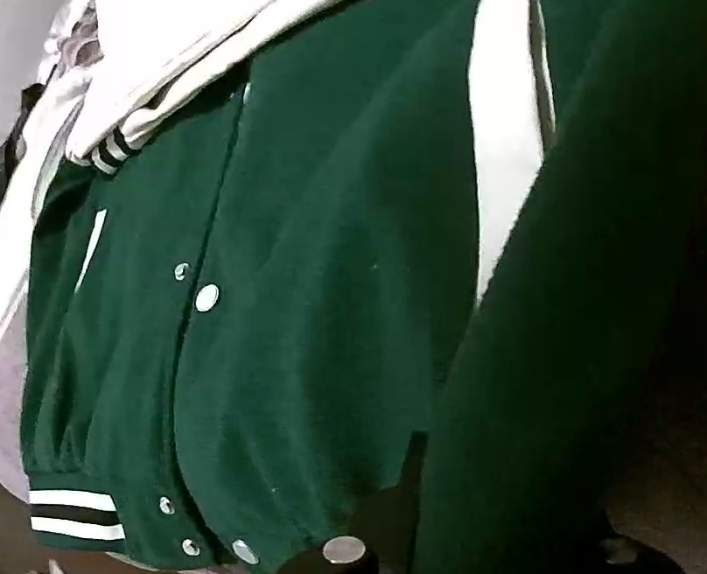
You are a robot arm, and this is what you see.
Along the viewing direction, how far away is point [314, 423] in centimetres?
It's roughly 20.1 centimeters from the lens.
Is point [353, 157] nearer to the point the photo was taken from than point [164, 211]? True or false?
True.
distance from camera to point [338, 501] in centimetres?
The depth is 19.1 centimeters.
depth from camera for point [156, 122]
[centimetres]
Looks like 37.1 centimeters.
